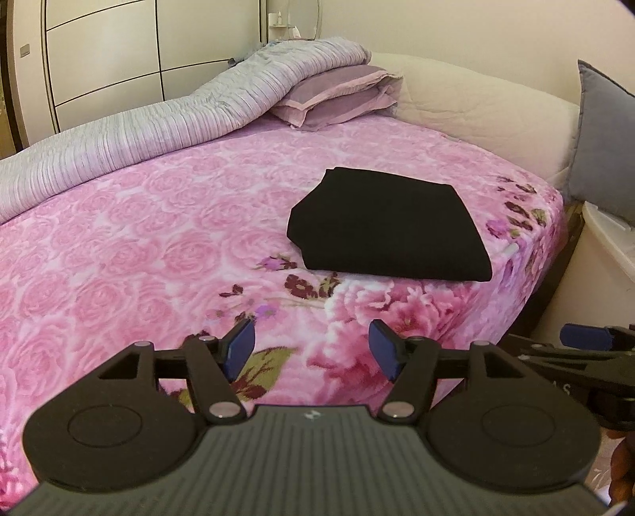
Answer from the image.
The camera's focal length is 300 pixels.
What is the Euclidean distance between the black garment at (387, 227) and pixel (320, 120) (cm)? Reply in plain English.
It comes to 69.2 centimeters.
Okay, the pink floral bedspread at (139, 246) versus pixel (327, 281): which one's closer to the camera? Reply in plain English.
It's pixel (327, 281).
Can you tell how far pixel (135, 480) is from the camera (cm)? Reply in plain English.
3.4 centimeters, roughly.
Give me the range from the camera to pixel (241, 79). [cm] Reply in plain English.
It's 91.9 centimeters away.
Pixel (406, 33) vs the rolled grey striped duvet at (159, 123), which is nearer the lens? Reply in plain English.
The rolled grey striped duvet at (159, 123) sits closer.
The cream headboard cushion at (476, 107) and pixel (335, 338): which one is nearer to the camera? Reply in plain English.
It looks like pixel (335, 338) is nearer.
